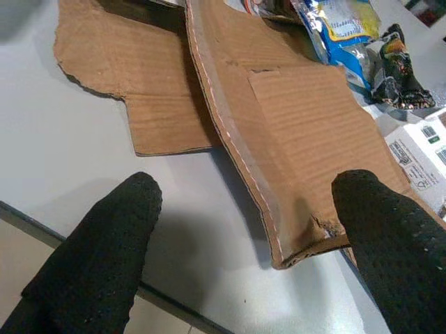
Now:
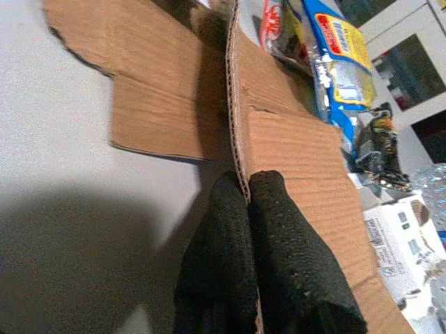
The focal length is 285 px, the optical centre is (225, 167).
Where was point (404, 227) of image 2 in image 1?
[432, 140]
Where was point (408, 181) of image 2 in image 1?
[430, 96]
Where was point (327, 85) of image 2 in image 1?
[320, 29]
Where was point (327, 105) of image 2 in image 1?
[324, 48]
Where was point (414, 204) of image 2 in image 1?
[443, 117]
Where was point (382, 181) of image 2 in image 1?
[403, 104]
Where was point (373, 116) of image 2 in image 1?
[383, 43]
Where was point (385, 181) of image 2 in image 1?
[405, 104]
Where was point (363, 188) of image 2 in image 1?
[382, 115]
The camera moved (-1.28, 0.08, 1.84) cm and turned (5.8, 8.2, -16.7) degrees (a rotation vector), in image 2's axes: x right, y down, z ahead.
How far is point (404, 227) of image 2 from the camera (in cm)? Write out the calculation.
In image 1: (432, 140)
Lens distortion: small
With the camera's turn undone = (432, 140) rotated by (-5.8, -8.2, 16.7) degrees = (372, 220)
Parallax in x = 372 - 404 = -32 px
Pixels from centre = 372 - 225 = 147 px
Depth = (focal length * move right - pixels from centre * move ahead) / parallax = (285 * (-1.28) - 147 * 1.84) / (-32) = (-364.8 - 270.48) / (-32) = -635.28 / (-32) = 19.9 cm
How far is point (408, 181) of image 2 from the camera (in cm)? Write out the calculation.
In image 1: (430, 96)
Lens distortion: small
With the camera's turn undone = (430, 96) rotated by (-5.8, -8.2, 16.7) degrees = (379, 180)
Parallax in x = 379 - 408 = -29 px
Pixels from centre = 379 - 225 = 154 px
Depth = (focal length * move right - pixels from centre * move ahead) / parallax = (285 * (-1.28) - 154 * 1.84) / (-29) = (-364.8 - 283.36) / (-29) = -648.16 / (-29) = 22.4 cm
